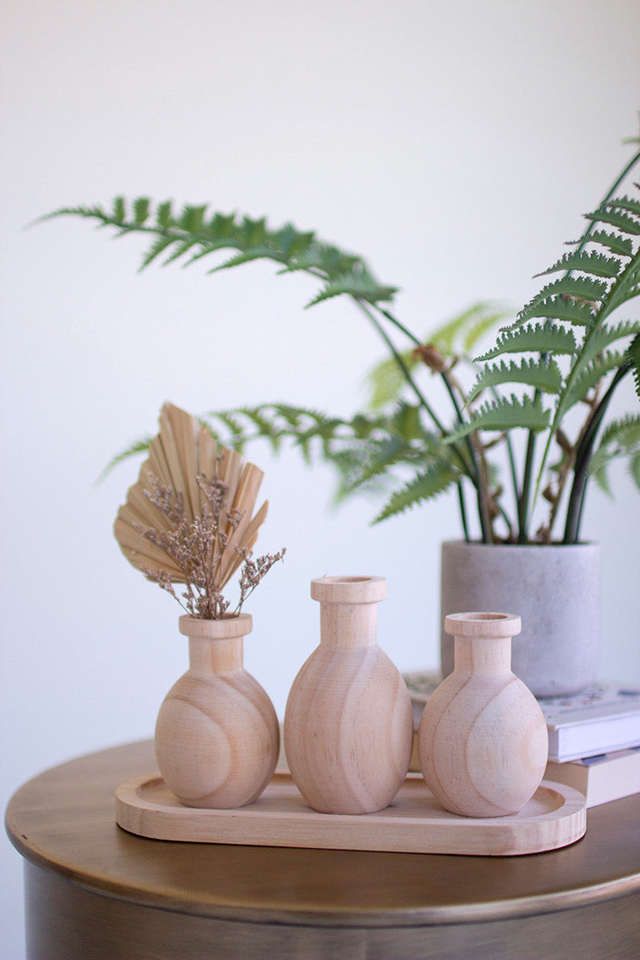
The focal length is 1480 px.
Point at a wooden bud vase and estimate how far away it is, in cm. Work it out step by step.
Pixel: (347, 706)
Endpoints: (347, 811), (350, 577)
Span in pixels = √((350 − 347)² + (811 − 577)²) = 234 px
Physical span ≈ 13.6 cm
Depth = focal length × physical span ÷ span in pixels = 1480 × 13.6 ÷ 234 = 86.0 cm
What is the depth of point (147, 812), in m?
0.871
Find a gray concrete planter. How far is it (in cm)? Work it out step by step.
Pixel: (538, 605)
Endpoints: (444, 543), (598, 654)
Span in pixels = √((598 − 444)² + (654 − 543)²) = 190 px
Physical span ≈ 13.0 cm
Depth = focal length × physical span ÷ span in pixels = 1480 × 13.0 ÷ 190 = 101.3 cm
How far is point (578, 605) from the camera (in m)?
1.019
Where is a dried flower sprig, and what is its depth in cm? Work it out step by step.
Pixel: (194, 517)
Endpoints: (169, 403), (213, 618)
Span in pixels = √((213 − 169)² + (618 − 403)²) = 219 px
Physical span ≈ 13.6 cm
Depth = focal length × physical span ÷ span in pixels = 1480 × 13.6 ÷ 219 = 91.9 cm
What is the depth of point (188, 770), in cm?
86.5
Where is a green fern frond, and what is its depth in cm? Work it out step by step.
Pixel: (236, 237)
Endpoints: (43, 217), (394, 289)
Span in pixels = √((394 − 43)² + (289 − 217)²) = 358 px
Physical span ≈ 24.2 cm
Depth = focal length × physical span ÷ span in pixels = 1480 × 24.2 ÷ 358 = 100.0 cm
